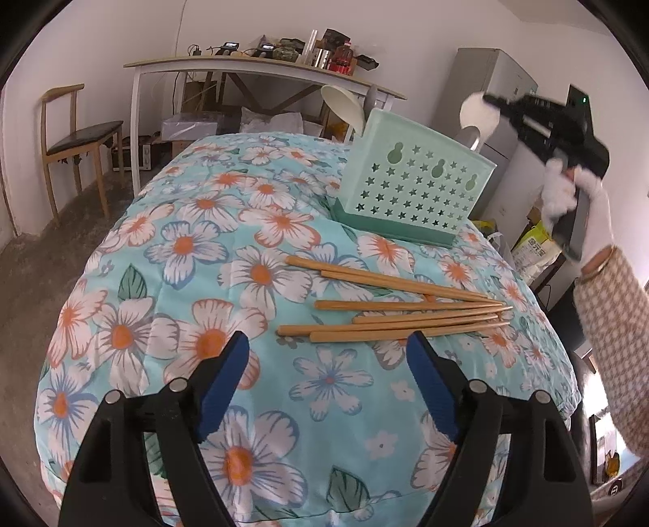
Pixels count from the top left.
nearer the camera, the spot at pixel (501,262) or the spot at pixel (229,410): The spot at pixel (229,410).
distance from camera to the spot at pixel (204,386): 71 mm.
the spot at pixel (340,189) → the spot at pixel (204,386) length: 258 mm.
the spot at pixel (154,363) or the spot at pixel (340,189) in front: The spot at pixel (154,363).
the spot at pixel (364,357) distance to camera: 152 mm.
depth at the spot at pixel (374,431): 116 mm.
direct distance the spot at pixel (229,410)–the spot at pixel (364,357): 88 mm.
